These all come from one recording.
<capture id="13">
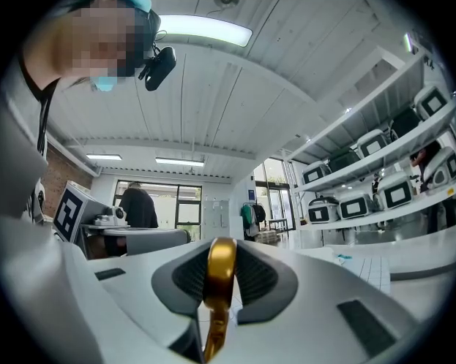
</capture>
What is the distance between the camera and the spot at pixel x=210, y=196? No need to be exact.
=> 3.8m
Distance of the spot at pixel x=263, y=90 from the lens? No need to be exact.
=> 1.3m
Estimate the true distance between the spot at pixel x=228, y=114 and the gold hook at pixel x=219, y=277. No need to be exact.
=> 2.1m
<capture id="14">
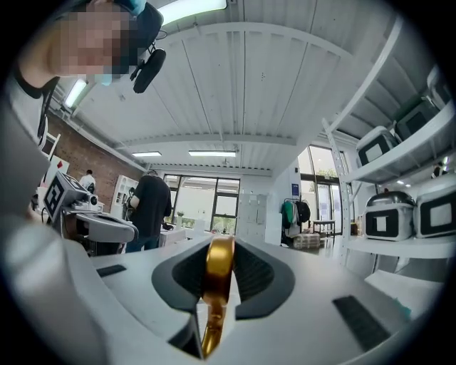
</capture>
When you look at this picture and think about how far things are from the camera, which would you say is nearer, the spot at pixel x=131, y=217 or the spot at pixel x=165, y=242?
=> the spot at pixel x=131, y=217
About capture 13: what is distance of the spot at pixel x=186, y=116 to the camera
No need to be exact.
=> 1.7m
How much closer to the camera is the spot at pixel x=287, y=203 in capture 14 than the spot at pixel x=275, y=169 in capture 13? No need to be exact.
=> 2.2m
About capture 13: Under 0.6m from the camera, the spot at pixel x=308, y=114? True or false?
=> false
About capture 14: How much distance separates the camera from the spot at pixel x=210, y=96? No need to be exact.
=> 1.4m
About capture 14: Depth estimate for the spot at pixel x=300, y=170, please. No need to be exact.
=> 3.4m
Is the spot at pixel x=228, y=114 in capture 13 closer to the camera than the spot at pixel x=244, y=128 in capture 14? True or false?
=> true
